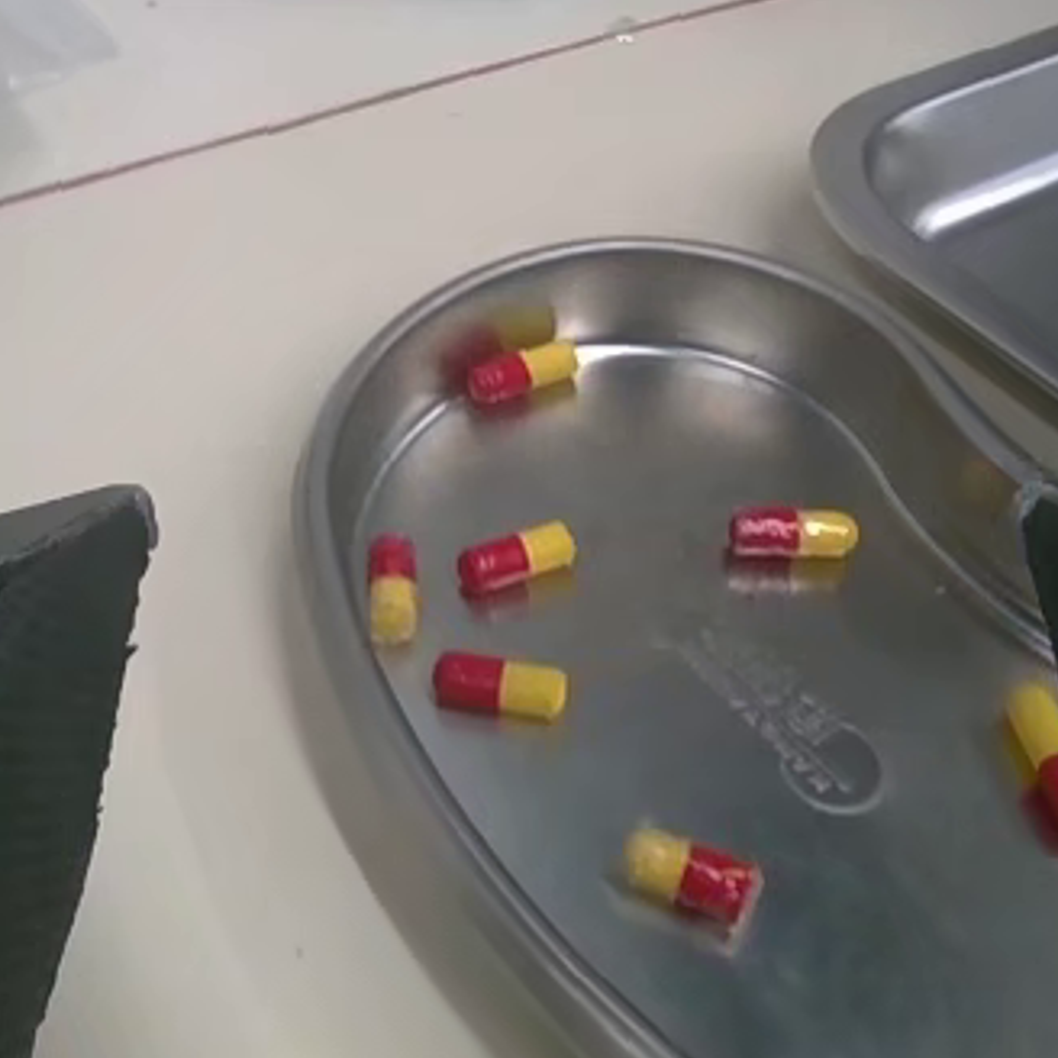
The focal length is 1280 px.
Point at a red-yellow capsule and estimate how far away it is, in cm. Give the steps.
Location: (469, 682)
Endpoints: (433, 678), (567, 695)
Size in the image = √((567 − 433)² + (695 − 678)²) = 135 px
Real size ≈ 2.0 cm
Depth = focal length × real size ÷ size in the image = 1280 × 2.0 ÷ 135 = 19.0 cm
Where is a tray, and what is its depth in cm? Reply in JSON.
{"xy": [937, 1004], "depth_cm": 15.6}
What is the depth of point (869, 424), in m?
0.22
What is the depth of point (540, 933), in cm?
14.3
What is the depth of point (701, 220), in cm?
28.0
